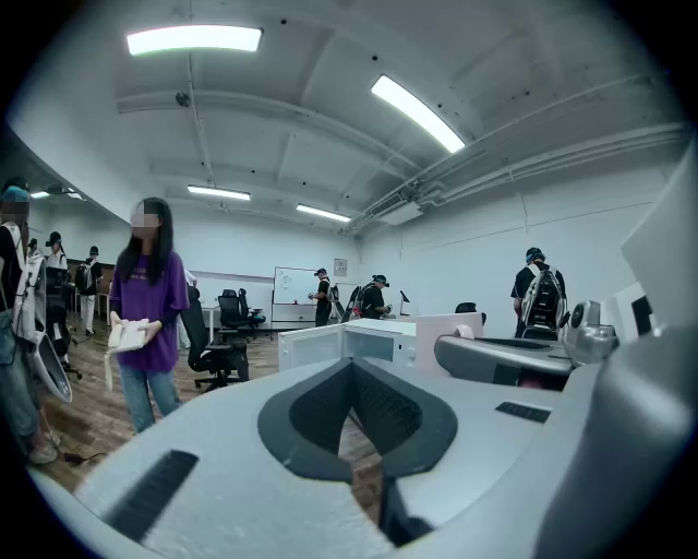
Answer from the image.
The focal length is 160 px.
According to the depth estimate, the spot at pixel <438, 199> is 254 centimetres from the camera.
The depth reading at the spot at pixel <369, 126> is 188 centimetres.
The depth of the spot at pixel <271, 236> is 410 centimetres.
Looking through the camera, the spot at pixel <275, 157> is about 243 centimetres away.
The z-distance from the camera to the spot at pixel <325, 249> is 485 centimetres.
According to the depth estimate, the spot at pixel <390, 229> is 427 centimetres from the camera.
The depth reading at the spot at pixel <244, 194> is 251 centimetres.
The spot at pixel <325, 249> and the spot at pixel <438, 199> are 330 centimetres apart.
